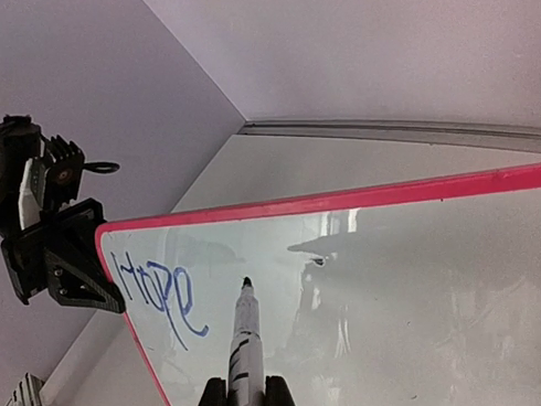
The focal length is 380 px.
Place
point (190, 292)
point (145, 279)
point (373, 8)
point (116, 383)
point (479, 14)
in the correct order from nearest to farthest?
1. point (190, 292)
2. point (145, 279)
3. point (479, 14)
4. point (373, 8)
5. point (116, 383)

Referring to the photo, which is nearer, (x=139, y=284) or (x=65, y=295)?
(x=139, y=284)

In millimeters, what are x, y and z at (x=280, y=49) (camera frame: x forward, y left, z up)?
(595, -19, 254)

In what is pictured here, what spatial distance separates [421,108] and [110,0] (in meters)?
0.612

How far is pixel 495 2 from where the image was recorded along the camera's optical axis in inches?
12.34

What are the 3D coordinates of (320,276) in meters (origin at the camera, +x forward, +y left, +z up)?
(0.147, -0.020, -0.029)

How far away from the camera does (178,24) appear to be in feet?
2.283

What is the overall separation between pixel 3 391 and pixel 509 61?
102.8 cm

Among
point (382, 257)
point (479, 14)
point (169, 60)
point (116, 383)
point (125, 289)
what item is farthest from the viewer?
point (169, 60)

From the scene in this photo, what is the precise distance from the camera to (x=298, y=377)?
0.179m

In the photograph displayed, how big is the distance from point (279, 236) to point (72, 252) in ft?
0.659

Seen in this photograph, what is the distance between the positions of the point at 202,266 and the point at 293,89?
0.540 m

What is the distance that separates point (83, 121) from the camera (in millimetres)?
651

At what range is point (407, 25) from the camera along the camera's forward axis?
0.414m

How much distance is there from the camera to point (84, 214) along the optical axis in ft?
1.029

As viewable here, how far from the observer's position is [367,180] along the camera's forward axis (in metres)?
0.499

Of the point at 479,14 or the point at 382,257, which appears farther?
the point at 479,14

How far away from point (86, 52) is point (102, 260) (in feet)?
1.785

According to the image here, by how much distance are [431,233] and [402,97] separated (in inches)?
18.26

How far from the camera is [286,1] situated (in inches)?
19.51

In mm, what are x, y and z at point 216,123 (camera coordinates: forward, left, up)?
(833, 119, 179)

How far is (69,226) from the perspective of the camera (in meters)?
0.286
